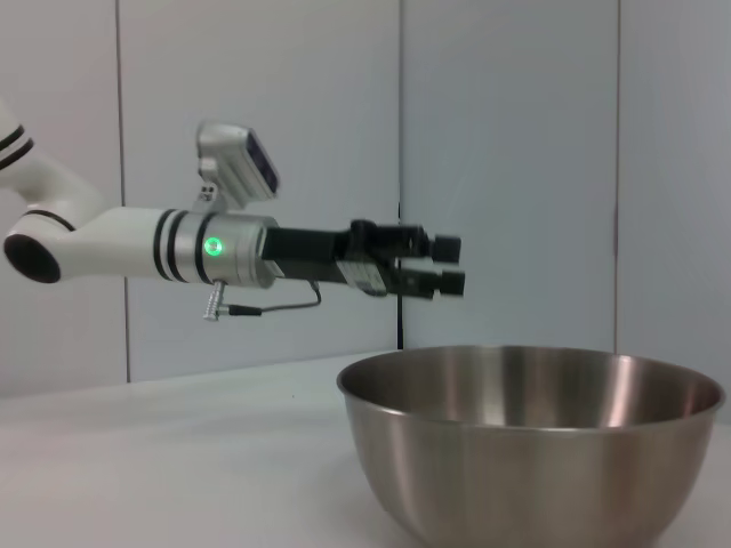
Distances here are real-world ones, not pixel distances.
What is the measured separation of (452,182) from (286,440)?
46.4 cm

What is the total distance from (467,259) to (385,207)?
0.168m

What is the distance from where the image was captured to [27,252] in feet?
1.923

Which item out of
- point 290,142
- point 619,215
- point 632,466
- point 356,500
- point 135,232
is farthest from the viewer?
point 290,142

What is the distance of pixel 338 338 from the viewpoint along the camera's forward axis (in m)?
1.007

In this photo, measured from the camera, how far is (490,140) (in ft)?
2.893

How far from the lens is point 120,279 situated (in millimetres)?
836

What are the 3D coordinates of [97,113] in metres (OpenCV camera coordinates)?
(-0.319, -0.188, 0.807)

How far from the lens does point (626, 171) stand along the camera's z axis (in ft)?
2.354

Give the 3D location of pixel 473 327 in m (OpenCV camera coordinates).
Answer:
(0.136, 0.070, 0.936)

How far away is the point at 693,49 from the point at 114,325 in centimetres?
69.2

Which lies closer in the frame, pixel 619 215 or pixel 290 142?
pixel 619 215

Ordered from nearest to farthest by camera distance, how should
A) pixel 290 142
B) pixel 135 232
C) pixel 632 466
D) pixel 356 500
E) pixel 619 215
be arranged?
pixel 632 466
pixel 356 500
pixel 135 232
pixel 619 215
pixel 290 142

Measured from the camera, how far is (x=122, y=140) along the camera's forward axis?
82.5cm

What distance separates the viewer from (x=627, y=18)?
0.703m

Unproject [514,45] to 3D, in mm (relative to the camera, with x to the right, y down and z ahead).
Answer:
(169, -277, 836)

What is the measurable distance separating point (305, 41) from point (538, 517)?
765 millimetres

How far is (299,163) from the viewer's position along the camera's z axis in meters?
0.951

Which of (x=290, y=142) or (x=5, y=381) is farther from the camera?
(x=290, y=142)

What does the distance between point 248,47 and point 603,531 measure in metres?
0.750

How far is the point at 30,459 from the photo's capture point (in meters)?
0.578

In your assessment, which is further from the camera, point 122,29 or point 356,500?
point 122,29

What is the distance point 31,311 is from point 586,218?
2.062 feet
